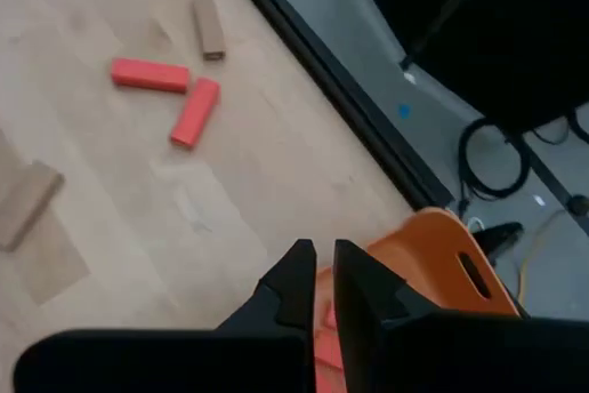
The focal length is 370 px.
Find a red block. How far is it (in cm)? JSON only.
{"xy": [140, 73], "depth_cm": 37.2}
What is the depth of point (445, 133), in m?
1.49
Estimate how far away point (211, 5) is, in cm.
41.4
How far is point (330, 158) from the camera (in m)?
0.40
